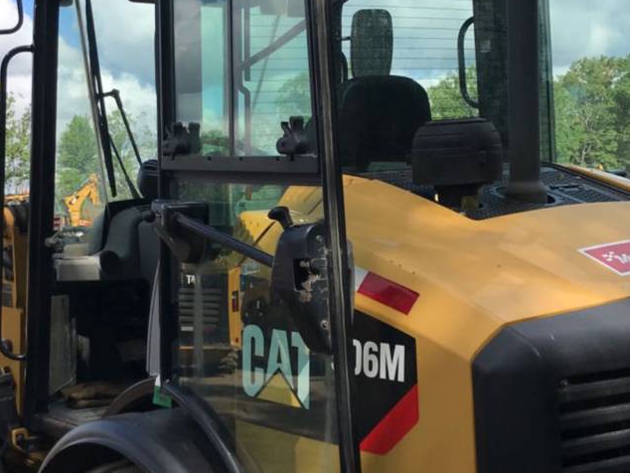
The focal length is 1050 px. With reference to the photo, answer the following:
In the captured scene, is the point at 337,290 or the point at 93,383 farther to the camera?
the point at 93,383

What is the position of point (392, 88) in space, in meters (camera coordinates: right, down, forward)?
(0.23, -0.45, 3.27)

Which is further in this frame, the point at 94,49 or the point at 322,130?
the point at 94,49

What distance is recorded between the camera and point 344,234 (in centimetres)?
228

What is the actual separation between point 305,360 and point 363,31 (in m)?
1.21

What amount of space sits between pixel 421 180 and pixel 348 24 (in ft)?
2.32

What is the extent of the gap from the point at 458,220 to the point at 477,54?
102 cm

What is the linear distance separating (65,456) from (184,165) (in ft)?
3.48

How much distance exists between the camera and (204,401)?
9.60 ft

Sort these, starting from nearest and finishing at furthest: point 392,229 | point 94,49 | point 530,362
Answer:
point 530,362, point 392,229, point 94,49

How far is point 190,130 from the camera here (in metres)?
3.02

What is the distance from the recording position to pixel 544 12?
13.1 feet

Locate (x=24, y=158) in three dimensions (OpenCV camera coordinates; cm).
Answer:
(-115, -31, 409)

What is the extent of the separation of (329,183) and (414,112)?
1039 mm

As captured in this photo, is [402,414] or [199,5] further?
[199,5]

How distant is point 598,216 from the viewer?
2890mm

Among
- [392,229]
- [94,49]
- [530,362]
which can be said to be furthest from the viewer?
[94,49]

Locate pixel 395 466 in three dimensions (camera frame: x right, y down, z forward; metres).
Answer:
(0.19, 0.53, 2.39)

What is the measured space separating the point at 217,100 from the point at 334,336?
0.92 m

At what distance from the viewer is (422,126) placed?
2863 millimetres

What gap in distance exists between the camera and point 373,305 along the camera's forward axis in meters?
2.46

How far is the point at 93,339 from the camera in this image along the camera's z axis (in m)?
4.27

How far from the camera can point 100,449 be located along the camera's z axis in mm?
3244
